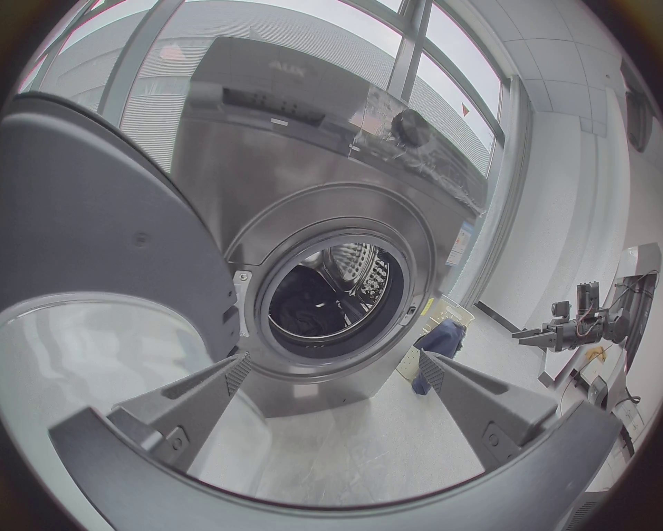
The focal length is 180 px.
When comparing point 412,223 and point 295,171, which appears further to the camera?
point 412,223

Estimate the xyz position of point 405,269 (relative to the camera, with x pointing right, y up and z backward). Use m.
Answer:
(0.147, -0.009, -0.341)

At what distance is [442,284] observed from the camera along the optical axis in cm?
41.2

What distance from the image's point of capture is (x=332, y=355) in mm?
404

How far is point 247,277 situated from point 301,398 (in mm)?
409

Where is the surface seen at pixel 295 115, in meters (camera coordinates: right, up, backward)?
(-0.040, 0.171, -0.166)

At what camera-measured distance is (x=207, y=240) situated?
0.129 m

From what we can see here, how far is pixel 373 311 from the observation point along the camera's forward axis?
46.8 centimetres

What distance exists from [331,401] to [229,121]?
27.92 inches

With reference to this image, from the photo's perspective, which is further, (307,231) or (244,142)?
(307,231)

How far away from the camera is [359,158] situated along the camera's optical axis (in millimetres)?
213

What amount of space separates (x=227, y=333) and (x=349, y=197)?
24.3 centimetres

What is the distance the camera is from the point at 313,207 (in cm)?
23.3

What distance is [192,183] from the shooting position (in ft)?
0.540

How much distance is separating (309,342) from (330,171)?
0.385m

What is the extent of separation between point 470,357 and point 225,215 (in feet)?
5.038

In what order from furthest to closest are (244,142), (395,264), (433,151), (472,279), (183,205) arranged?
(472,279), (395,264), (433,151), (244,142), (183,205)

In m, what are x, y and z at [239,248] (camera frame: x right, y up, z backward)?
(-0.122, 0.022, -0.223)

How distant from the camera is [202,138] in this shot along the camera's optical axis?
14.5 cm

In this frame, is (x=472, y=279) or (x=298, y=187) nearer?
(x=298, y=187)

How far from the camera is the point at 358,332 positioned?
457mm

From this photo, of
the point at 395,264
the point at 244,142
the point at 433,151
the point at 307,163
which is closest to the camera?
the point at 244,142

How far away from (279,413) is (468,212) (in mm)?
756
